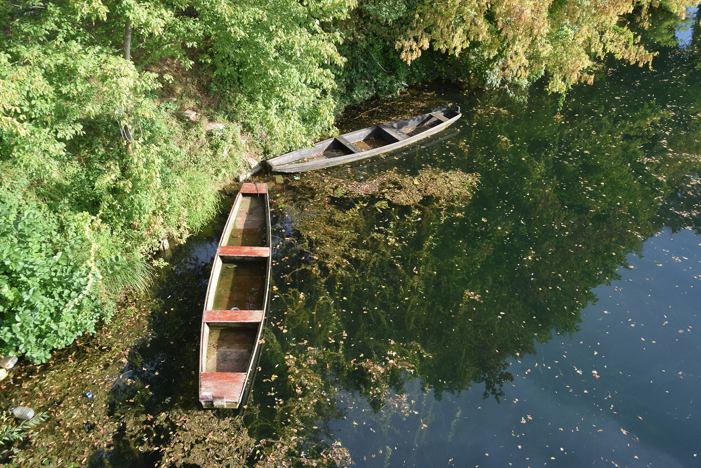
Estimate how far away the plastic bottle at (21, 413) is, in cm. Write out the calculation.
Edge pixels: (12, 410), (34, 414)
Real size: about 32.4 cm
Apparent size = sqrt((34 - 12)^2 + (414 - 410)^2) = 22 px
Focal length: about 420 px
Distance = focal length * real size / apparent size = 420 * 32.4 / 22 = 618.5 cm
